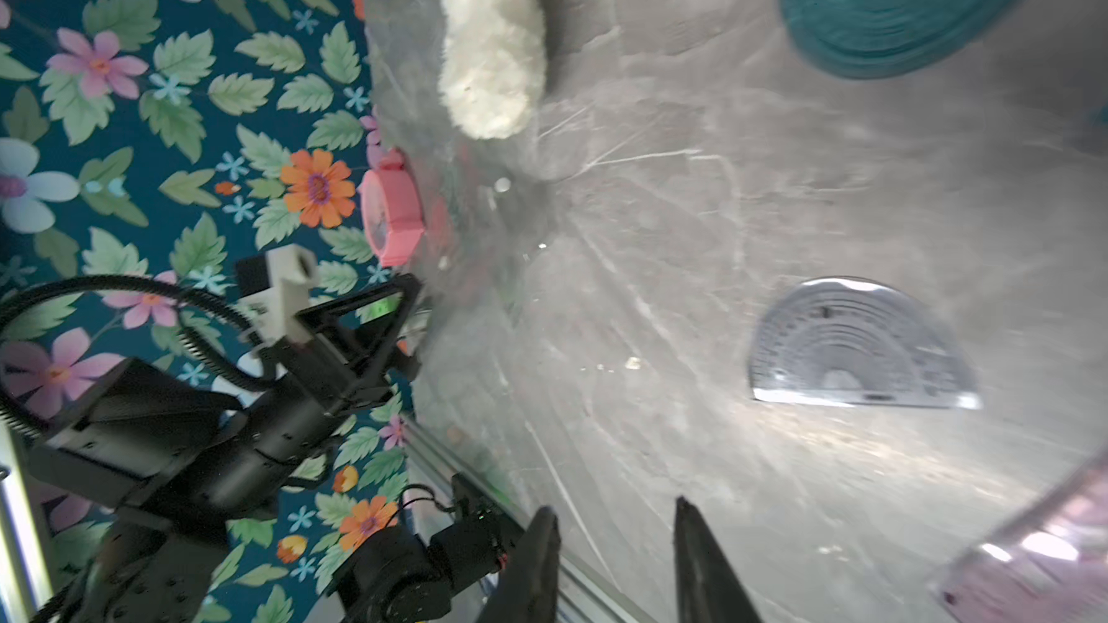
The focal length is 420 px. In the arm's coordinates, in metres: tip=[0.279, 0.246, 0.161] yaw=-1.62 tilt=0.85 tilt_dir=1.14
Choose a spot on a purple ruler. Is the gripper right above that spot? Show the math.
Purple ruler: at (1097, 542)
Where the gripper would land: (843, 365)
Gap right in the picture ≈ 0.085 m
Gap up in the picture ≈ -0.040 m
Picture right, in the arm's axes = (cos(yaw), sin(yaw)) = (cos(-1.62), sin(-1.62)) = (-0.049, -0.999)
Picture up, in the arm's axes = (-sin(yaw), cos(yaw)) = (0.999, -0.049)
Move = gap right × picture right + gap up × picture up = 0.085 × (-0.049, -0.999) + (-0.040) × (0.999, -0.049) = (-0.044, -0.083) m
Goal = tip + move = (0.279, 0.246) + (-0.044, -0.083) = (0.235, 0.163) m
Distance to move = √((-0.044)² + (-0.083)²) = 0.094 m
Lined up (within 0.02 m)? 0.094 ≥ 0.02, so no
